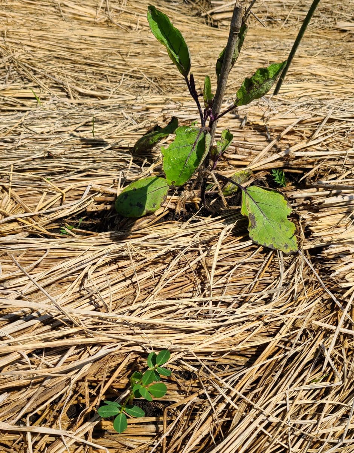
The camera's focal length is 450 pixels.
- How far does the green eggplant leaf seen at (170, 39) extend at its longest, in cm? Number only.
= 9.1
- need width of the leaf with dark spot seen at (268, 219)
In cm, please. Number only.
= 5.9
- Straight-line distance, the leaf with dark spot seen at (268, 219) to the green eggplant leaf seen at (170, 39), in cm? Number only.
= 24.6
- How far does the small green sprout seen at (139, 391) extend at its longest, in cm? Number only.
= 9.3
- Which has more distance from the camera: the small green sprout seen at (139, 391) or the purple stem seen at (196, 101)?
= purple stem
